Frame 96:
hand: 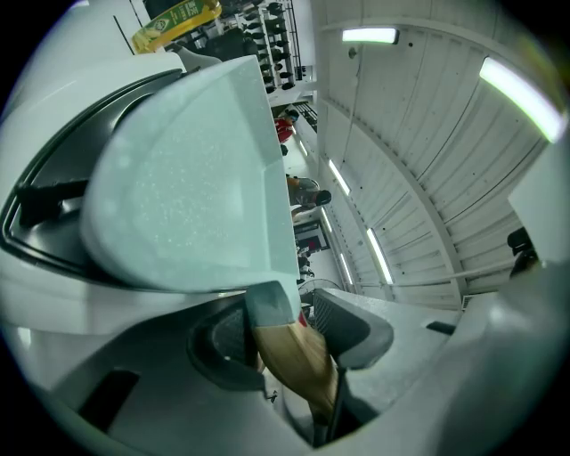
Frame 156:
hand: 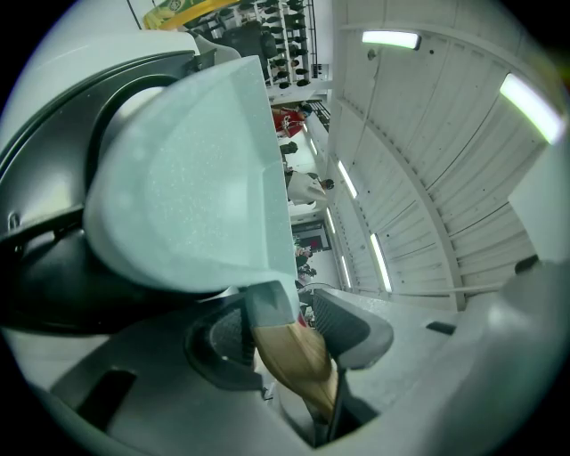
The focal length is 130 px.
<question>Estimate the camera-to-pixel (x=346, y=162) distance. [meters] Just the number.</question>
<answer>3.67</answer>
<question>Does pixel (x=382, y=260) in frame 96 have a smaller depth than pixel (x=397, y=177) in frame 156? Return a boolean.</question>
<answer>False</answer>
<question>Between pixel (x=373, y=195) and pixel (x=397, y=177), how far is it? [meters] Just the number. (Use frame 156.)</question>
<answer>0.87</answer>
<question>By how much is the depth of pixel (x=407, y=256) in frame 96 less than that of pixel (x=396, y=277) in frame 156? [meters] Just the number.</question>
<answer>0.33</answer>
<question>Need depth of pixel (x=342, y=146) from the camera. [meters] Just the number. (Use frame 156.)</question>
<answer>3.56</answer>
